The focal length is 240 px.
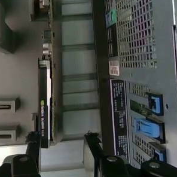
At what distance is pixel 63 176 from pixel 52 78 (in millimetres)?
160

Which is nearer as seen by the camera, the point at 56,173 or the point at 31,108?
the point at 31,108

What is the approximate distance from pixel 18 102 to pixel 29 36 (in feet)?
0.284

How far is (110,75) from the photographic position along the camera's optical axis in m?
0.300

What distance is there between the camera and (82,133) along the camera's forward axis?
1.061 ft

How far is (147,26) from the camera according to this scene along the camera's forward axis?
7.38 inches

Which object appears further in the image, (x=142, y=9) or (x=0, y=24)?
(x=142, y=9)

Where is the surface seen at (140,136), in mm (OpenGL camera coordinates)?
(51, -47, -251)

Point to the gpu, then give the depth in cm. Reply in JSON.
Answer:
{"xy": [45, 98], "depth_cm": 23.0}

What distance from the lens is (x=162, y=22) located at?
0.544 feet

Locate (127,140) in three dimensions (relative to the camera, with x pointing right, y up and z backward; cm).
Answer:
(4.7, -6.4, -31.1)

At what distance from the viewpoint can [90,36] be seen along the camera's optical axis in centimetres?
31.3

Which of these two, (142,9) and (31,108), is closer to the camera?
(142,9)

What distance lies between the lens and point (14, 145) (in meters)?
0.310

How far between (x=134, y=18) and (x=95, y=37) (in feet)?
0.295

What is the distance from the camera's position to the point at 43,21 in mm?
295

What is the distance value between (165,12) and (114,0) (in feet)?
0.361

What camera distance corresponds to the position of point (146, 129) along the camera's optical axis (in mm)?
195
